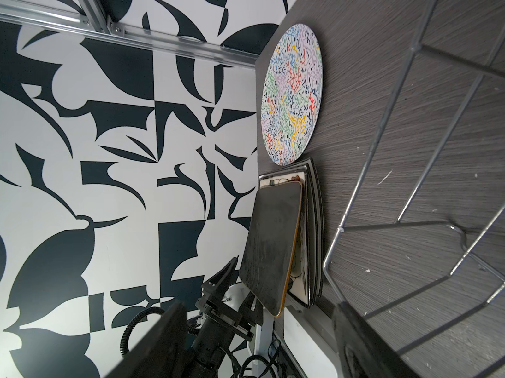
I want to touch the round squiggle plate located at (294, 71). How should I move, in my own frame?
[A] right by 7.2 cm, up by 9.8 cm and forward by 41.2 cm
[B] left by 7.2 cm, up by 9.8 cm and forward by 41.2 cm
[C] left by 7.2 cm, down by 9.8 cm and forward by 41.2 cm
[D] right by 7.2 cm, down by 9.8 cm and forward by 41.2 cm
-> A
